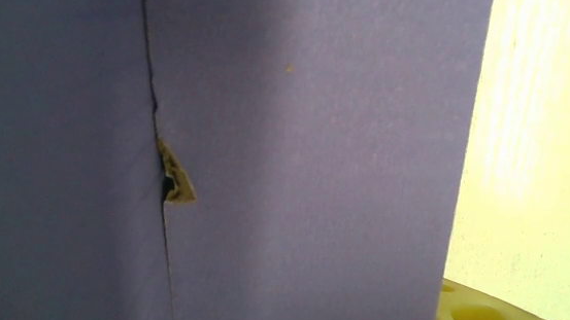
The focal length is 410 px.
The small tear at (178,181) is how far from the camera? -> 0.056 m.
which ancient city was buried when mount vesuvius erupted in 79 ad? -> pompeii
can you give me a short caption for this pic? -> a purple surface with a thin line running down it and a small ripped patch showing tan underneath.
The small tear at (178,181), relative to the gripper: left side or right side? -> Left.
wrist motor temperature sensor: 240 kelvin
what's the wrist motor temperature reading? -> 240 kelvin
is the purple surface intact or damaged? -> damaged, it's torn
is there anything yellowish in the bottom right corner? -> yes, there's a curved yellowish thing down there.
